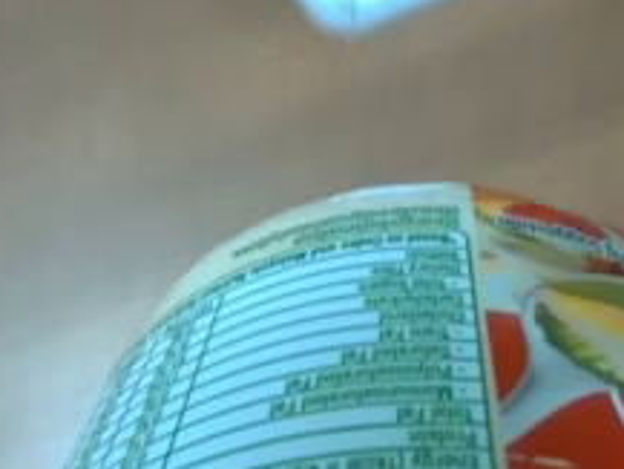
**Question:** please estimate depth for the surface at (240, 165)
Measure in millimeters. Tell me briefly.
**Answer:** Looks like 389 mm.

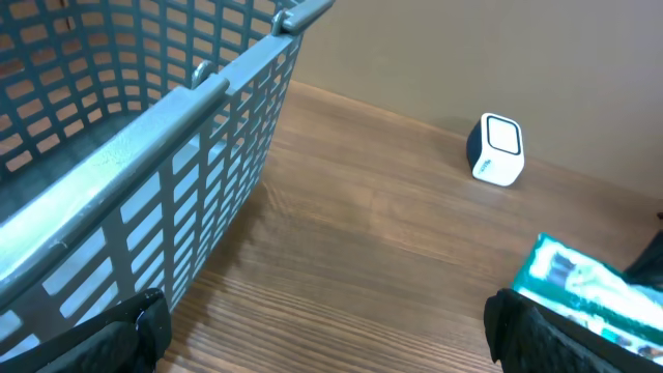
**Question:** please estimate depth for the surface at (400, 184)
Measure in millimeters. Tell me briefly.
**Answer:** Looks like 582 mm.

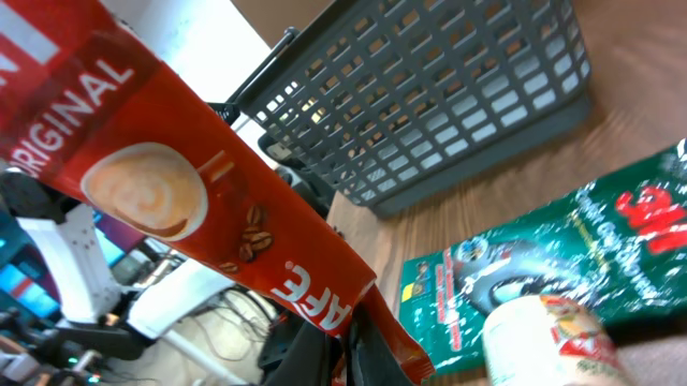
**Question:** please estimate depth for the surface at (265, 182)
Measure in millimeters. Tell me briefly.
**Answer:** Looks like 64 mm.

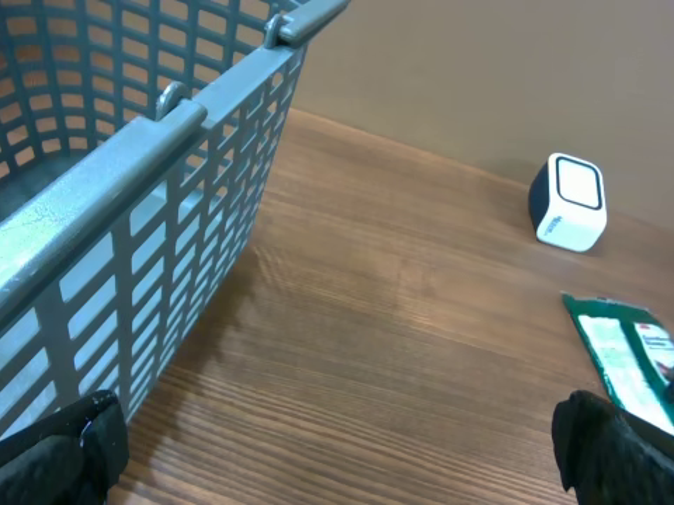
**Question:** please estimate depth for the surface at (545, 28)
Measure in millimeters. Tell me briefly.
**Answer:** Looks like 604 mm.

